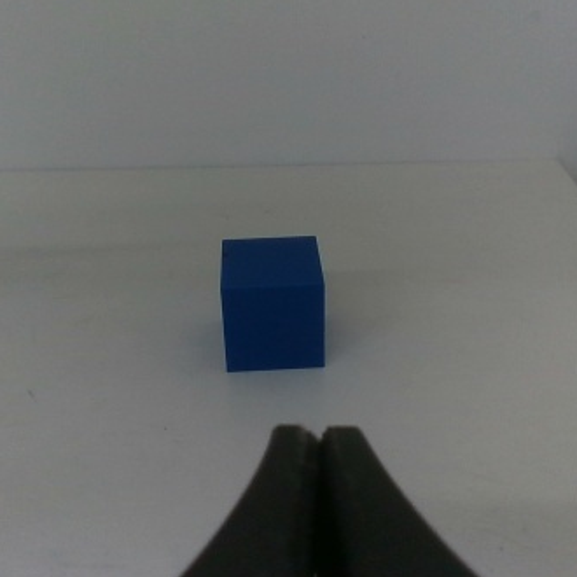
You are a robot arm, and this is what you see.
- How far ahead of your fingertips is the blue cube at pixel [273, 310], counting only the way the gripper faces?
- 25.5 centimeters.
